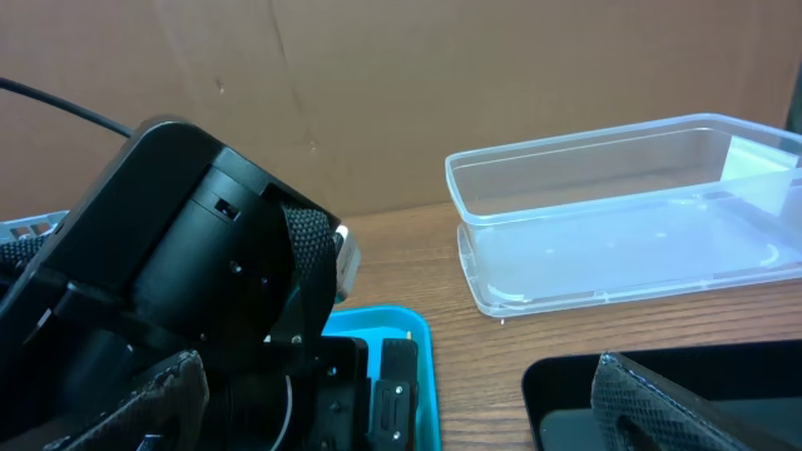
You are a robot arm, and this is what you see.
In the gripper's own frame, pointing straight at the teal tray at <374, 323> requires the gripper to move down.
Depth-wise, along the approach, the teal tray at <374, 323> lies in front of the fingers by 0.24 metres.
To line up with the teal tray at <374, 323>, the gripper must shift left.
